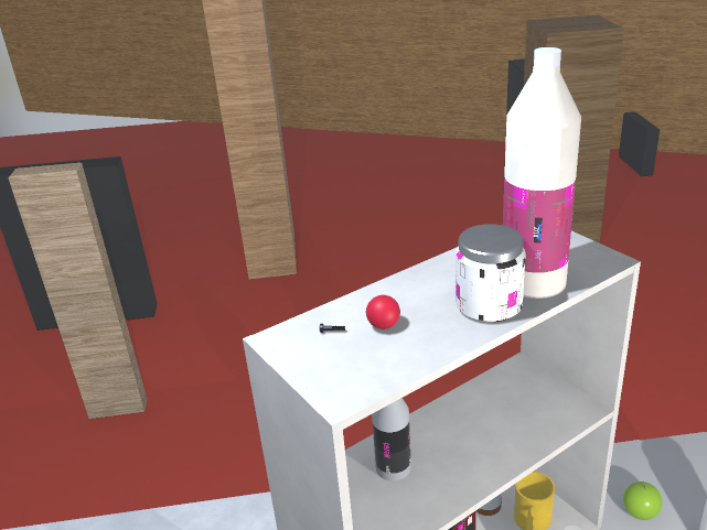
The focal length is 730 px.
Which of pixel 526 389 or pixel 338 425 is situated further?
pixel 526 389

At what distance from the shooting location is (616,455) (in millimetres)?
1424

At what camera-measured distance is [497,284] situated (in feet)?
2.859

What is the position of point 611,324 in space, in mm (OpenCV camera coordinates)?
(387, 89, 1075)

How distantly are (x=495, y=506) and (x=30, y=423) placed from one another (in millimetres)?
1932

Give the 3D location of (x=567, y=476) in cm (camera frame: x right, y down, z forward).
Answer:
(38.5, 38.1, 129.1)

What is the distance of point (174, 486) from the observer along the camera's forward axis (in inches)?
91.33

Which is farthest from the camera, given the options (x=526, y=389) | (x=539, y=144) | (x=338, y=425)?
(x=526, y=389)

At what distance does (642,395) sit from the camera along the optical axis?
8.229 feet

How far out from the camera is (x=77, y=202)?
222.2 cm

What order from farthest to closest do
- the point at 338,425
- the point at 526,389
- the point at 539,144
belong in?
the point at 526,389
the point at 539,144
the point at 338,425

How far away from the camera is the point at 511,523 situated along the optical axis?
1289 millimetres

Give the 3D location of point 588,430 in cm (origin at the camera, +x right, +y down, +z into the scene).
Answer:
(36.3, 25.6, 110.9)

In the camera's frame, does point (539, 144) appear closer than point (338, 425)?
No

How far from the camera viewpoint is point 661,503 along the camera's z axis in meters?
1.263

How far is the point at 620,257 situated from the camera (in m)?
1.019

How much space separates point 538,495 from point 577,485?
74 millimetres

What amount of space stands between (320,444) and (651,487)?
755 mm

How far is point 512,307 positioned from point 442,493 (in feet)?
0.996

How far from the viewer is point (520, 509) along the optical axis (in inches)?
49.59

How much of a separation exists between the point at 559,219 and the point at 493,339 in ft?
0.559

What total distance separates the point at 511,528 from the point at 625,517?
213 millimetres
